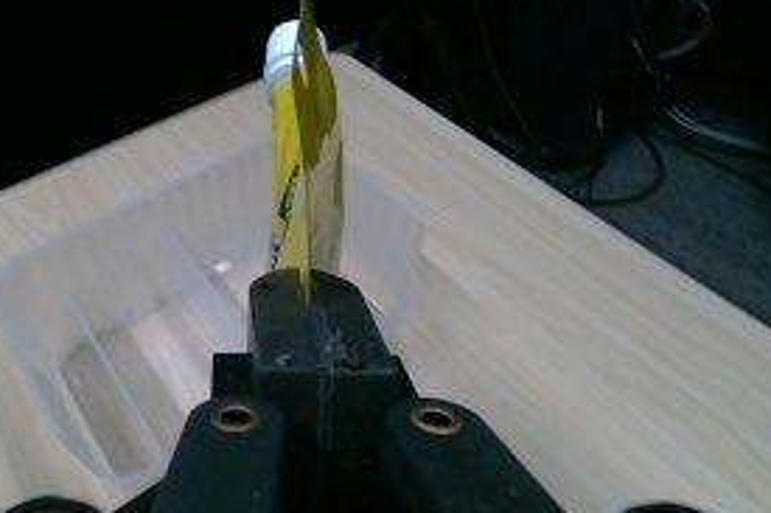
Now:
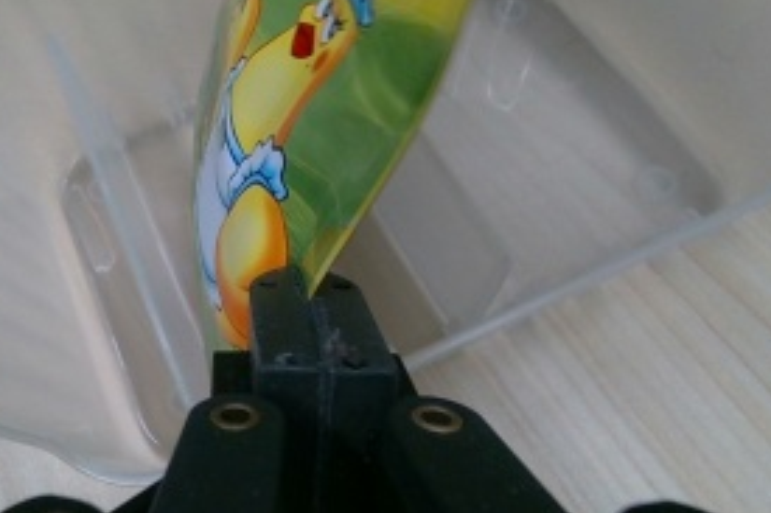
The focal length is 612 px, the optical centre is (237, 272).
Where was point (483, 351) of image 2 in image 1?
hidden
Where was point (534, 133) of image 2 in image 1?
hidden
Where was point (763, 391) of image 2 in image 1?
hidden
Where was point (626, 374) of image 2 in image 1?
hidden
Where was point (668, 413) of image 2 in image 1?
hidden
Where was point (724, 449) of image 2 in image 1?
hidden
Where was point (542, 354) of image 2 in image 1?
hidden
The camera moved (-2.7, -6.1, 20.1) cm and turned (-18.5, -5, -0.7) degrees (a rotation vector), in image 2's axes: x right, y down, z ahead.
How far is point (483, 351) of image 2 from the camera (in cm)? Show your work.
Match in image 1: hidden, so can't triangulate
Estimated depth ≈ 19.3 cm
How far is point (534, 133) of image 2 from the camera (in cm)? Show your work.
Match in image 1: hidden, so can't triangulate
Estimated depth ≈ 22.0 cm
